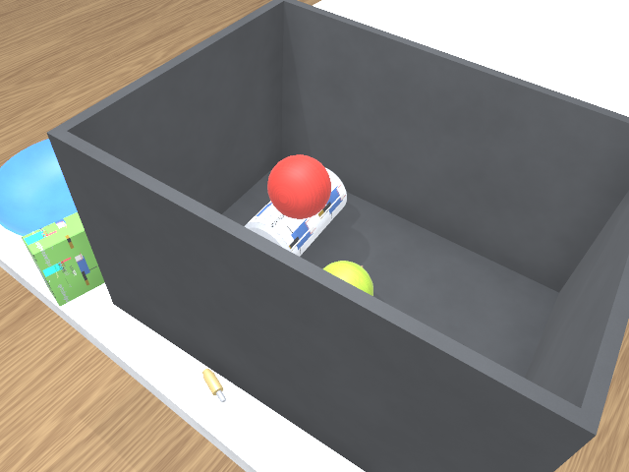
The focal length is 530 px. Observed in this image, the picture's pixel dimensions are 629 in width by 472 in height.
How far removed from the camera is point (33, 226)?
605mm

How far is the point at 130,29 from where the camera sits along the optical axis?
2.46 meters

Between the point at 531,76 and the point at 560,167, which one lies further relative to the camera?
the point at 531,76

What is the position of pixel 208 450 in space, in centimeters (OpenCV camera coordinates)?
(-24.0, 48.7, 120.5)

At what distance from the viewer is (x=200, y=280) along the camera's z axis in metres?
0.40

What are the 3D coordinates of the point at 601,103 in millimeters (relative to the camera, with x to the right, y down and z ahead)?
(469, -215, 866)

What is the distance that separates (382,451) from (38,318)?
127.1cm

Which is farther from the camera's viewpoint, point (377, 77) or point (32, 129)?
point (32, 129)

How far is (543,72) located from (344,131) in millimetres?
497

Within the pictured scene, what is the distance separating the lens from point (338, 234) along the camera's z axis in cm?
63.5

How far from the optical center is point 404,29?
996 millimetres

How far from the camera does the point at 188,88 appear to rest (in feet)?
1.61

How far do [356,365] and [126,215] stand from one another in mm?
205

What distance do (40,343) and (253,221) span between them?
41.88 inches

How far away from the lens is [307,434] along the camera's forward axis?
47.5 centimetres

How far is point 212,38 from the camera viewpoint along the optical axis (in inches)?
19.56

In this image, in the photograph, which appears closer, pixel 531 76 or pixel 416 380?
pixel 416 380
